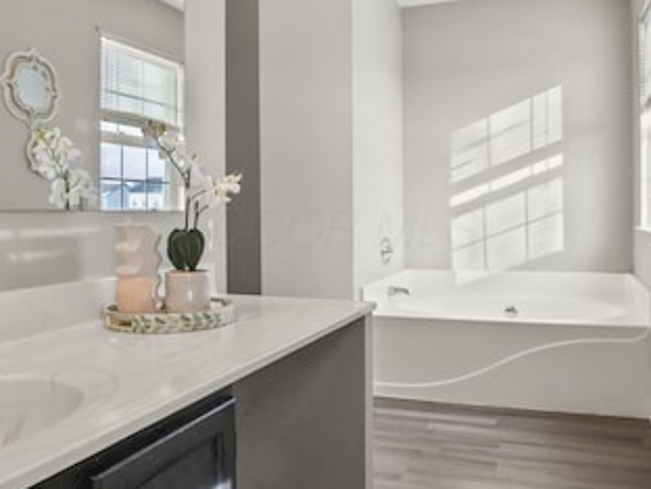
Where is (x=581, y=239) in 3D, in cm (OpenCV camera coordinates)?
(180, -4, 427)

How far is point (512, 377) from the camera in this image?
331cm

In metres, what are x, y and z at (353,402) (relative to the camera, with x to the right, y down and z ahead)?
(0.09, 0.47, 1.84)

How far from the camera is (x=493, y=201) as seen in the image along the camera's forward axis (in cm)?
448

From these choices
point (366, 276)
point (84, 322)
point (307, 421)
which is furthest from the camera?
point (366, 276)

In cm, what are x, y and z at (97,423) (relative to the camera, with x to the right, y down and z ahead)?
(-30, 24, 84)

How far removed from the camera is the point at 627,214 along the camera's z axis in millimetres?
4172

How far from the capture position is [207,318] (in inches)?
59.8

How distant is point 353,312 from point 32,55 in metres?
1.03

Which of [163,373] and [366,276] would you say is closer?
[163,373]

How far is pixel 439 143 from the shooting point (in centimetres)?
461

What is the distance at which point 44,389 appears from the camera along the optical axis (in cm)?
110

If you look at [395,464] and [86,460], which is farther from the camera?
[395,464]

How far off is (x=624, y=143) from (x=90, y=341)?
389 centimetres

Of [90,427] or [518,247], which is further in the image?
[518,247]

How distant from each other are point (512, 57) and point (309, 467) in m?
3.50

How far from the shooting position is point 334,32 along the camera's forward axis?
353 centimetres

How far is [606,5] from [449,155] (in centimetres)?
147

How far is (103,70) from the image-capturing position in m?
1.61

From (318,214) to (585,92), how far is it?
2171mm

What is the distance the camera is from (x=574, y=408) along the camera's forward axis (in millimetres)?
3221

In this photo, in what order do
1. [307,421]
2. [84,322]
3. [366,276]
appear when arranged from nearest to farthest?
[84,322], [307,421], [366,276]

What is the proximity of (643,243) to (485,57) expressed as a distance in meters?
1.76
